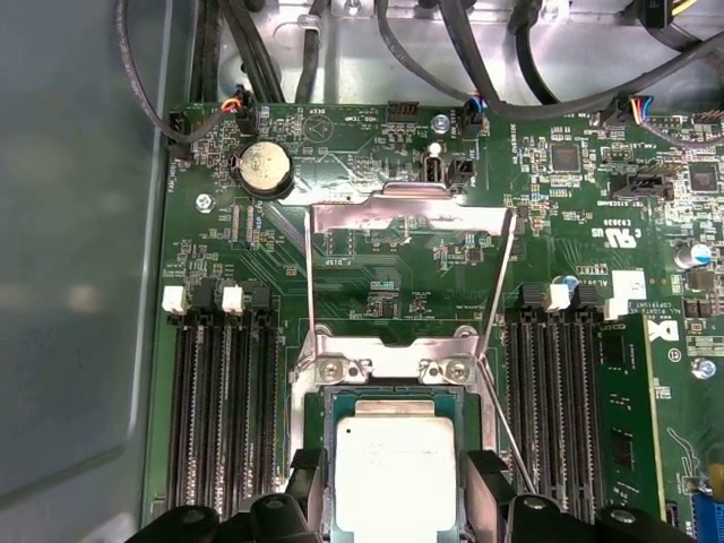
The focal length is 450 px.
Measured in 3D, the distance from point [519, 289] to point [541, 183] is 5.2 centimetres.
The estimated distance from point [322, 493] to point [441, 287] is 8.5 centimetres.
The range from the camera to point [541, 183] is 18.3 centimetres.
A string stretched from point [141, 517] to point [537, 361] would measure 15.6 centimetres.
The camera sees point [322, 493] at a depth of 14.0 centimetres.
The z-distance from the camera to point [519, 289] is 16.0 centimetres.
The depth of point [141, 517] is 15.9 centimetres.
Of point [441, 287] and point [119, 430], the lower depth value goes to point [119, 430].
